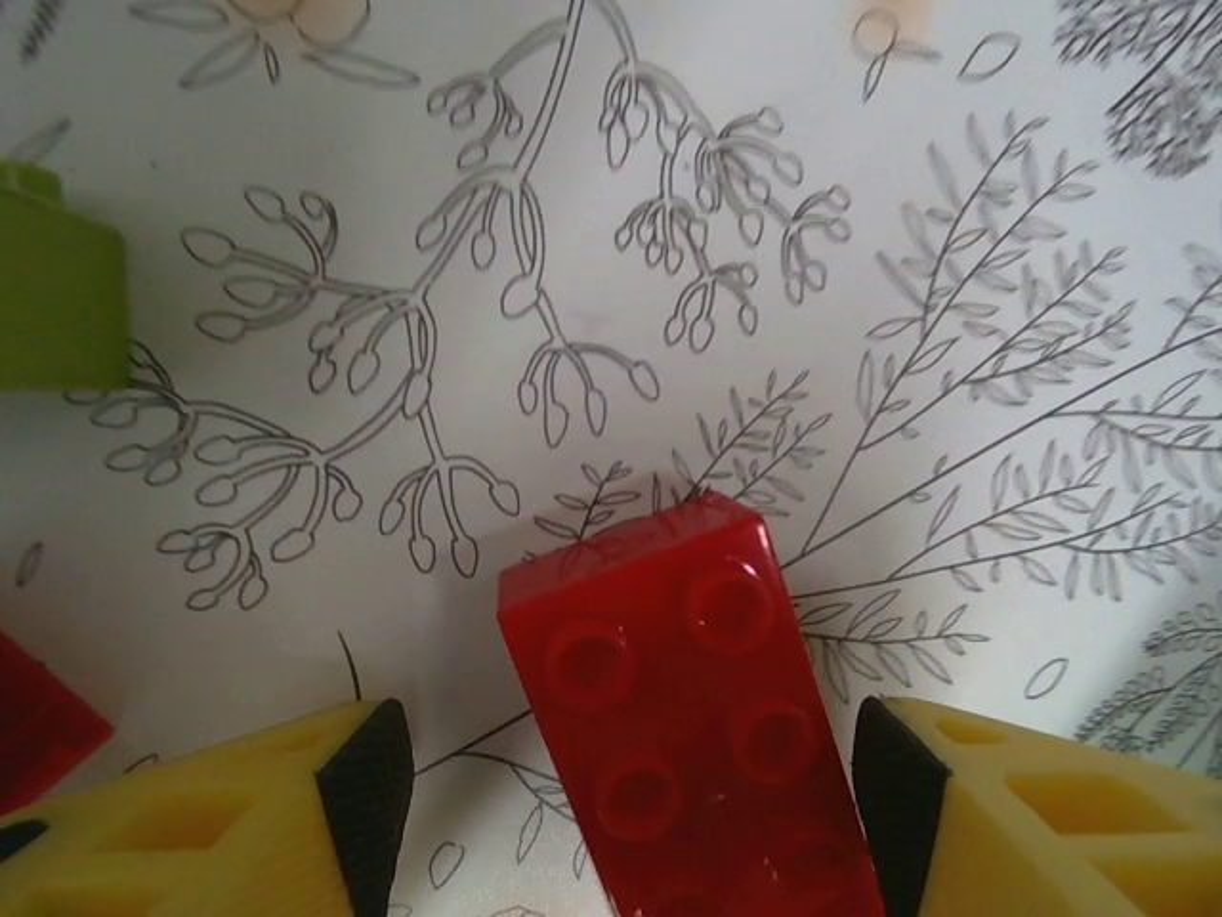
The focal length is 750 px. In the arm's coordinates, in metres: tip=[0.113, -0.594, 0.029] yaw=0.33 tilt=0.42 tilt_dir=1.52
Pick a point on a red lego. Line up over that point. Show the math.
Red lego: at (688, 726)
Going straight down, the gripper lands at: (631, 732)
Gap right in the picture ≈ 0.005 m
Gap up in the picture ≈ 0.005 m
Picture right, in the arm's axes = (cos(yaw), sin(yaw)) = (cos(0.33), sin(0.33)) = (0.946, 0.324)
Picture up, in the arm's axes = (-sin(yaw), cos(yaw)) = (-0.324, 0.946)
Move = gap right * picture right + gap up * picture up = 0.005 * (0.946, 0.324) + 0.005 * (-0.324, 0.946) = (0.003, 0.006) m
New position = tip + move = (0.113, -0.594) + (0.003, 0.006) = (0.116, -0.588) m
Length of the move = sqrt(0.003^2 + 0.006^2) = 0.007 m
Lined up to begin with (within 0.02 m)? 0.007 < 0.02, so yes
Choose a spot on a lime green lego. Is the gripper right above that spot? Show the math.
Lime green lego: at (56, 279)
Going straight down, the gripper lands at: (631, 732)
Gap right in the picture ≈ -0.059 m
Gap up in the picture ≈ 0.055 m
Picture right, in the arm's axes = (cos(yaw), sin(yaw)) = (cos(0.33), sin(0.33)) = (0.946, 0.324)
Picture up, in the arm's axes = (-sin(yaw), cos(yaw)) = (-0.324, 0.946)
Move = gap right * picture right + gap up * picture up = -0.059 * (0.946, 0.324) + 0.055 * (-0.324, 0.946) = (-0.074, 0.033) m
New position = tip + move = (0.113, -0.594) + (-0.074, 0.033) = (0.039, -0.561) m
Length of the move = sqrt((-0.074)^2 + 0.033^2) = 0.081 m
Lined up (within 0.02 m)? 0.081 >= 0.02, so no
